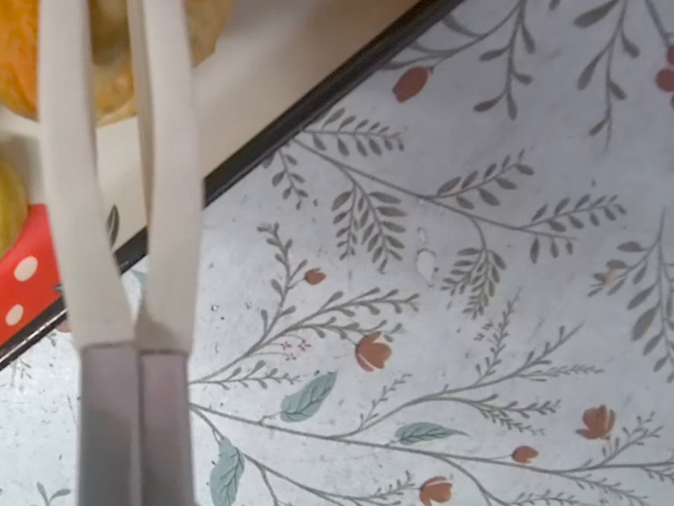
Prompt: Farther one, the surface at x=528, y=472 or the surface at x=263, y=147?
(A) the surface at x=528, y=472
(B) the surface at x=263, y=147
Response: (A) the surface at x=528, y=472

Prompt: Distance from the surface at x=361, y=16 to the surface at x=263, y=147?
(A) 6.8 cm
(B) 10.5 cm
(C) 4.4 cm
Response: (C) 4.4 cm

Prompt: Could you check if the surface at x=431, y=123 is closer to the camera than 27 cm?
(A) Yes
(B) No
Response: (A) Yes

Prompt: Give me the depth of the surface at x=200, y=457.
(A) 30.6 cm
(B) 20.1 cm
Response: (B) 20.1 cm

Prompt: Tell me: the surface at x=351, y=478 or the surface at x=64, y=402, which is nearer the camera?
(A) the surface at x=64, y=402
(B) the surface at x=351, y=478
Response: (A) the surface at x=64, y=402

